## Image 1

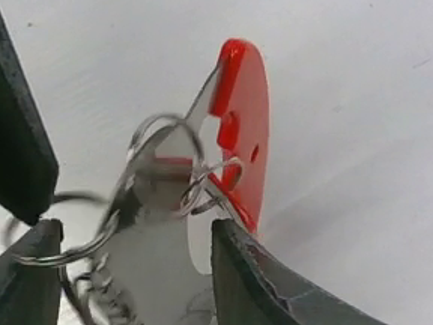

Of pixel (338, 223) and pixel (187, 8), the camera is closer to pixel (338, 223).
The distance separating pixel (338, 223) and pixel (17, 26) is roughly 0.197 metres.
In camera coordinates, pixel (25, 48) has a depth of 0.305 metres.
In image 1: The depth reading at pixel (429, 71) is 0.278 metres.
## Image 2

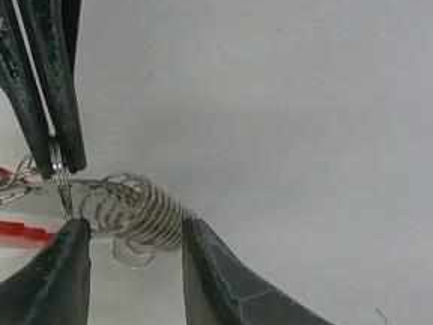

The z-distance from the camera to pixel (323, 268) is 0.319 metres.
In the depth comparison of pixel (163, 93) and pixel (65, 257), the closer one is pixel (65, 257).
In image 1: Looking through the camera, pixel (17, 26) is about 0.311 metres away.
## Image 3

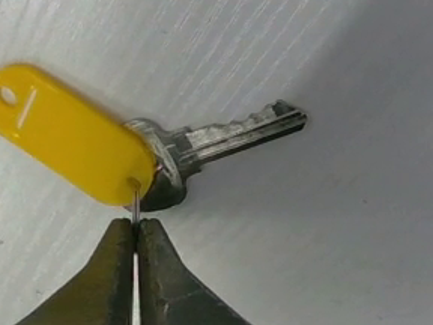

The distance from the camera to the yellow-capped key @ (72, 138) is 0.146 metres.
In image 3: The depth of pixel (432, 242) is 0.145 metres.
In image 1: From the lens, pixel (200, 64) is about 0.291 metres away.
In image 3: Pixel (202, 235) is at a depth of 0.156 metres.
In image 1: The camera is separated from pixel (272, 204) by 0.260 metres.
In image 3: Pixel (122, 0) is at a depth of 0.128 metres.
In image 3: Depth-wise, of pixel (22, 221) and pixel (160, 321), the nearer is pixel (160, 321).
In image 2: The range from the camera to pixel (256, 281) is 0.101 metres.
